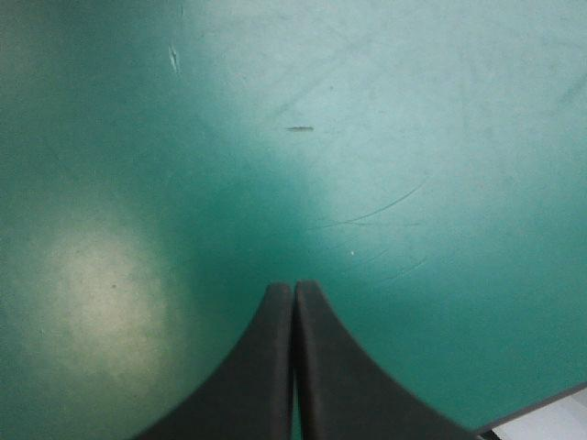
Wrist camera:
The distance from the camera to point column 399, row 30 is 5.9 in.
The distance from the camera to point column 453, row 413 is 6.2 in.
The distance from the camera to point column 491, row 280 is 6.2 in.
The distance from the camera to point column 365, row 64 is 5.9 in.
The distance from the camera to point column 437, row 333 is 6.1 in.
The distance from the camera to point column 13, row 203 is 5.8 in.
